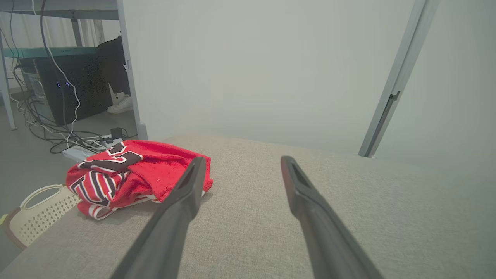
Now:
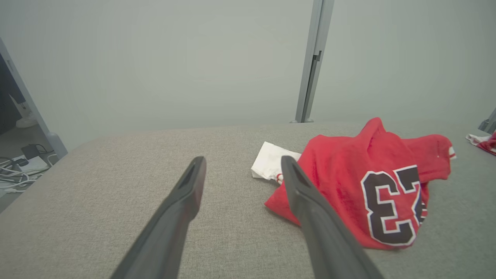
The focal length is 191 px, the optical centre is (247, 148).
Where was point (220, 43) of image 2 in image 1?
[300, 72]
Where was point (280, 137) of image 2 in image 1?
[351, 166]
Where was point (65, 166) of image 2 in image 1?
hidden
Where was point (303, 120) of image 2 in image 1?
[367, 155]
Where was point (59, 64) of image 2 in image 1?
[165, 69]
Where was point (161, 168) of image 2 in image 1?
[243, 169]
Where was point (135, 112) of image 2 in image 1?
[210, 118]
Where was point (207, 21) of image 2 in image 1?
[293, 51]
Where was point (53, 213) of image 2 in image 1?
hidden
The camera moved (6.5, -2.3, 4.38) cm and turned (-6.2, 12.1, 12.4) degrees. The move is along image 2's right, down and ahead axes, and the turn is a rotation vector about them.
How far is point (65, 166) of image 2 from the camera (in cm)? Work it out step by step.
Same point in image 1: hidden, so can't triangulate
Depth by eye ≈ 34.9 cm
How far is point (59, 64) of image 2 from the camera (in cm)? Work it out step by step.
Same point in image 1: (165, 69)
Lens distortion: too large to triangulate
Depth by eye ≈ 58.5 cm
